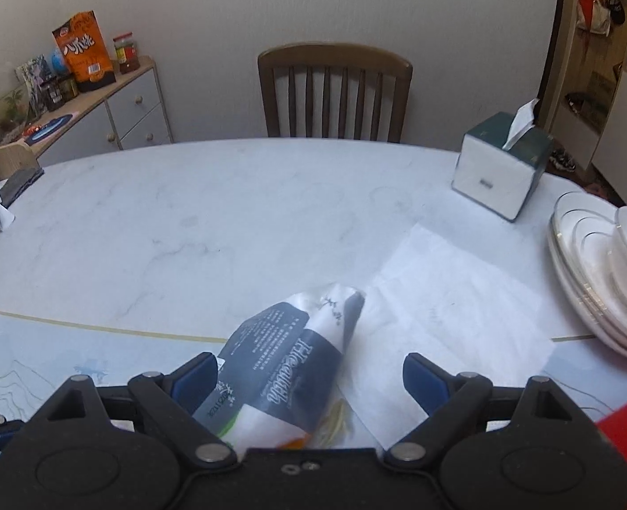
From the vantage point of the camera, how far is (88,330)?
0.235 metres

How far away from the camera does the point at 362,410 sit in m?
0.193

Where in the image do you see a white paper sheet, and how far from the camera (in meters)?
[457, 305], 0.246 meters

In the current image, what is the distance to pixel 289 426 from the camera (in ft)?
0.455

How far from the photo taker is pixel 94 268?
11.20 inches

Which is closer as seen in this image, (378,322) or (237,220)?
(378,322)

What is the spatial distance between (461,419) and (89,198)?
18.66 inches

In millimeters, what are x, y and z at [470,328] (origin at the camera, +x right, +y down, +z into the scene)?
(122, 55, 231)

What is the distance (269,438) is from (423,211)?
27.3 cm

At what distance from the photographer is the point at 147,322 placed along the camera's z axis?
0.242 meters

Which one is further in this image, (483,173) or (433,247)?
(483,173)

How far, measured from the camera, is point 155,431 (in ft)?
0.208

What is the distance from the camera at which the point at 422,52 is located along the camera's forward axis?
0.847m

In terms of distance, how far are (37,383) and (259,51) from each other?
1.010m

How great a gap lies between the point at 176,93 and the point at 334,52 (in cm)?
54.6

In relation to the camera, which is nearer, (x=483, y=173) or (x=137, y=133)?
(x=483, y=173)

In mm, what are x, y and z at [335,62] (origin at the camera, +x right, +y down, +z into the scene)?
(65, -572, 862)

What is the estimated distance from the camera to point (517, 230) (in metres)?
0.314

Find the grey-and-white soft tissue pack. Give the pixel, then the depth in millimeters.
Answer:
(283, 359), 152 millimeters
